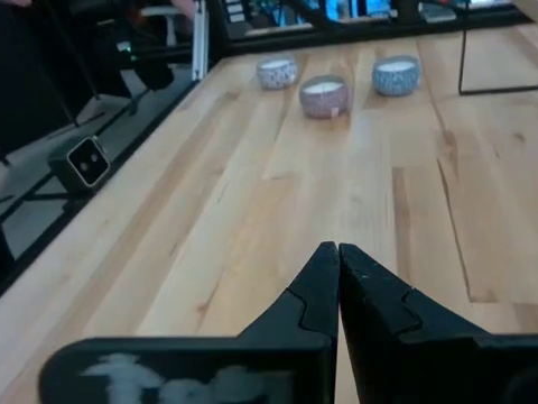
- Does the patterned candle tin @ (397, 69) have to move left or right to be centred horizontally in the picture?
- left
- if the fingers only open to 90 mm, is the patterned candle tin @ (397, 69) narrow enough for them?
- yes
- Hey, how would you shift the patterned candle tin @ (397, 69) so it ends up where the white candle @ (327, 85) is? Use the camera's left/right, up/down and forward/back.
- left: 87 mm / down: 19 mm / forward: 7 mm
